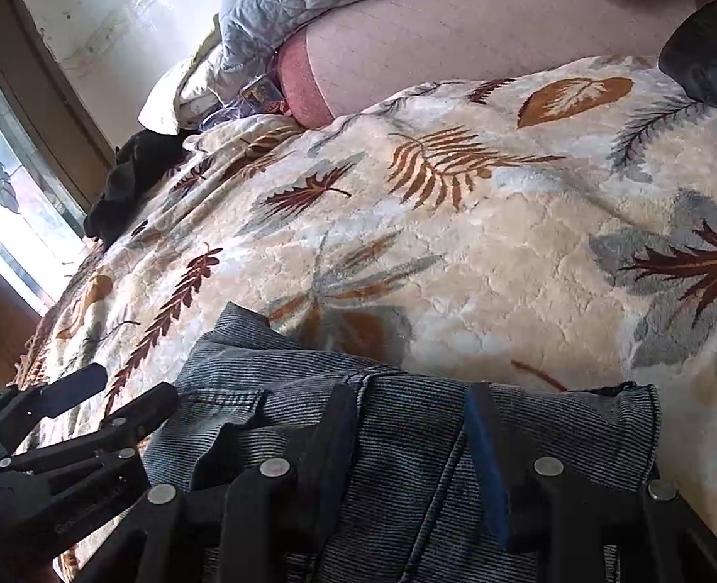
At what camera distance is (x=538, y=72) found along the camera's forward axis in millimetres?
432

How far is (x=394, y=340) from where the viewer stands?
0.226m

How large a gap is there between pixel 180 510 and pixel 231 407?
4.15 inches

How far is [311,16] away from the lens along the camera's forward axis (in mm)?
531

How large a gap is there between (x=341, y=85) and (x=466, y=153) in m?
0.360

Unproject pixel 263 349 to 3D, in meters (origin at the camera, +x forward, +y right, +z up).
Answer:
(0.190, -0.048, -0.029)

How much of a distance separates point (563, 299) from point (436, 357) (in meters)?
0.076

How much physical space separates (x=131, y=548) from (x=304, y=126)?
693 millimetres

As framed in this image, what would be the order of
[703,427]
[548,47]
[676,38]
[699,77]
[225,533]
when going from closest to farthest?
1. [225,533]
2. [703,427]
3. [699,77]
4. [676,38]
5. [548,47]

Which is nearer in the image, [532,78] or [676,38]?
[676,38]

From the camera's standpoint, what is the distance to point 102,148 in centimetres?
108.7

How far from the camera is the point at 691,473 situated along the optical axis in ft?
0.324

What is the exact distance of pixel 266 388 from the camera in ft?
0.560

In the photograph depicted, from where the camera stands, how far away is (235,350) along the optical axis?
0.198 meters

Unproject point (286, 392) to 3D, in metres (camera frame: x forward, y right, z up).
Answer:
(0.161, -0.032, -0.043)

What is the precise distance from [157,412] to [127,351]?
0.251 m

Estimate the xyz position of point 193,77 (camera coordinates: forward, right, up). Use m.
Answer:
(0.652, -0.351, 0.431)

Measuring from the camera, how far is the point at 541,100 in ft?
1.154

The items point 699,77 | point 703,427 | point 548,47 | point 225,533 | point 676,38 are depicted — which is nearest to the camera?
point 225,533

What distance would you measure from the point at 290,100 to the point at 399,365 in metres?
0.591

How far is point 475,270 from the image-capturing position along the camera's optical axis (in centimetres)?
23.2

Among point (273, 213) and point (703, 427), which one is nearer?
point (703, 427)
